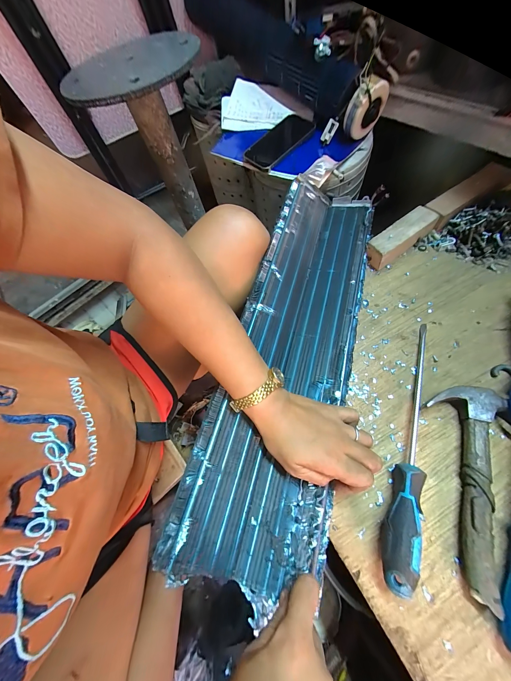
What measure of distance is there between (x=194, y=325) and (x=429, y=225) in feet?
1.36

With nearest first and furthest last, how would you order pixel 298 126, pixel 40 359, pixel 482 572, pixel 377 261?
1. pixel 40 359
2. pixel 482 572
3. pixel 377 261
4. pixel 298 126

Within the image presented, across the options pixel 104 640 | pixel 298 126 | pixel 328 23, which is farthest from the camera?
pixel 298 126

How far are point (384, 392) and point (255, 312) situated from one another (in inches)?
8.04

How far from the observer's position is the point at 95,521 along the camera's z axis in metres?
0.18

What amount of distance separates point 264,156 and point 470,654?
0.93 m

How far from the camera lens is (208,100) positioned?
61.9cm

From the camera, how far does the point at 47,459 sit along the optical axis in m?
0.14

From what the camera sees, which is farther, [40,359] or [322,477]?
[322,477]

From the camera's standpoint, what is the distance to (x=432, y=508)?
0.842 feet

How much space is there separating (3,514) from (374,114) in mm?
754

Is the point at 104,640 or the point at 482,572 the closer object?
the point at 482,572

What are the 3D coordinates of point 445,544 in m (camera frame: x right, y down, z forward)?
(0.194, 0.208, 0.242)

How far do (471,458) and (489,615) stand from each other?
131mm

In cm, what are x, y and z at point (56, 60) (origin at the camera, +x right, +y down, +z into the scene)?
(-49.6, -70.1, 59.4)

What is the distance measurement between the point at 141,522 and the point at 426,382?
472 millimetres

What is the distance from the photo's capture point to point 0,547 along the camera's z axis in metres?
0.12

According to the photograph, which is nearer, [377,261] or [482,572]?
[482,572]

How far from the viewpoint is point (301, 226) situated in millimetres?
406

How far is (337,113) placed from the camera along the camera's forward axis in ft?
1.64

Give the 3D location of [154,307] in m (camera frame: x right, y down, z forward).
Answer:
(-0.100, -0.033, 0.237)

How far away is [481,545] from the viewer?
223 millimetres

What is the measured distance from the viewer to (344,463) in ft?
0.76
